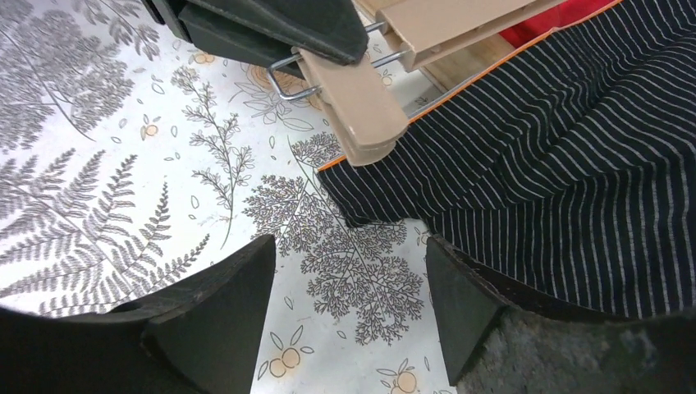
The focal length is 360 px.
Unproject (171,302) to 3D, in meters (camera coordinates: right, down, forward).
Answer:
(-0.039, 0.022, 0.077)

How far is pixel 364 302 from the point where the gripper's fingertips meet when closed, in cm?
6.2

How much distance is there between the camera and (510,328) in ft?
0.224

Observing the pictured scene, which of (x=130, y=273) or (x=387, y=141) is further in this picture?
(x=130, y=273)

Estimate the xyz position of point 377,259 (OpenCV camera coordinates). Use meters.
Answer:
(0.015, 0.034, 0.206)

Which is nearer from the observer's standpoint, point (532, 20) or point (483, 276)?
point (483, 276)

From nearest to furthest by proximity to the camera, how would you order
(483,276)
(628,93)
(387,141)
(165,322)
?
(165,322) → (483,276) → (387,141) → (628,93)

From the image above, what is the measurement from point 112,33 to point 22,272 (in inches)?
6.69

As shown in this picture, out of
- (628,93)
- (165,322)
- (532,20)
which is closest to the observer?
(165,322)

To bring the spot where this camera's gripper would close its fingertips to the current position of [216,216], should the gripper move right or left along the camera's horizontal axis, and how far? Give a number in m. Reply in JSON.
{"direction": "left", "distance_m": 0.078}

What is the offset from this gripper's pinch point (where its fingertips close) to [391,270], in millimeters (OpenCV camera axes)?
(24, 22, 55)

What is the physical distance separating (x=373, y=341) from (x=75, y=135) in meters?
0.220

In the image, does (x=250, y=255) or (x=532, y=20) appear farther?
(x=532, y=20)

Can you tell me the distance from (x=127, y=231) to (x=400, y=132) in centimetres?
17.0

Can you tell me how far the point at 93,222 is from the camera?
0.202 metres

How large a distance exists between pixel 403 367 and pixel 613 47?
22.3 centimetres

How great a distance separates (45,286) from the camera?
0.616 feet

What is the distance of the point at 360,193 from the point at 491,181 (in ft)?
0.228

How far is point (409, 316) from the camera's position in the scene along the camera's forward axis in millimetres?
196

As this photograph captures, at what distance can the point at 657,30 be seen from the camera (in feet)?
0.713

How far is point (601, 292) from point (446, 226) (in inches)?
3.07

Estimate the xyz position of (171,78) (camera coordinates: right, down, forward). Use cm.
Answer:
(-12.2, -8.4, 24.1)

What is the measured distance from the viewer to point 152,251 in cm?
19.8

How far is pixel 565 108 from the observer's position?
0.183 meters

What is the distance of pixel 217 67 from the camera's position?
9.69 inches

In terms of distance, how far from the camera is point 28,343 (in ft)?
0.132

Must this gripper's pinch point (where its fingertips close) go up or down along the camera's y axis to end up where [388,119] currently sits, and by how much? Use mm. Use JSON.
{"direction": "up", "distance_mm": 45}
